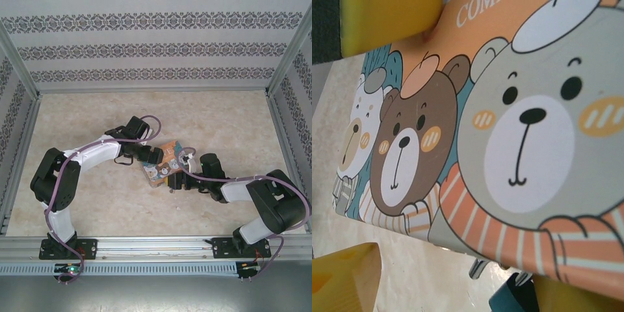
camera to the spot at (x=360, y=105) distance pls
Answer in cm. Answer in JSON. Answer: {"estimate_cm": 12.3}
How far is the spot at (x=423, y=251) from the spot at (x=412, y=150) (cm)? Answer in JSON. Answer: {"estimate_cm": 12.0}
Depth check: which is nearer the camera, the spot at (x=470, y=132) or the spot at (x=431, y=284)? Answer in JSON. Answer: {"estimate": "spot at (x=470, y=132)"}
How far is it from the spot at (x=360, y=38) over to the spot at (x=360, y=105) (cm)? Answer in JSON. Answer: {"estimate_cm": 5.9}
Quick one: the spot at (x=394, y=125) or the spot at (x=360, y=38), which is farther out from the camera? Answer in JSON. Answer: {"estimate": "spot at (x=394, y=125)"}
